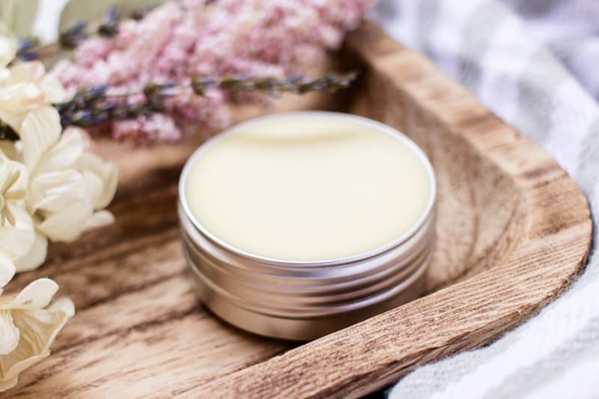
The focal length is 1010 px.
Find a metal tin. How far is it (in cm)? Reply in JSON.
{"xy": [306, 282], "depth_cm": 25.3}
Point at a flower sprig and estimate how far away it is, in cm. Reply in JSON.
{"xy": [156, 96], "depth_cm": 29.1}
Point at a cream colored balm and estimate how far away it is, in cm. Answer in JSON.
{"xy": [308, 188], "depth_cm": 28.1}
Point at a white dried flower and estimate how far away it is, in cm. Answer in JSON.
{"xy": [64, 179], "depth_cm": 25.8}
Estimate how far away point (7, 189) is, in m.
0.247
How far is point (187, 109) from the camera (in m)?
0.312
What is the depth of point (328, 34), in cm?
32.9
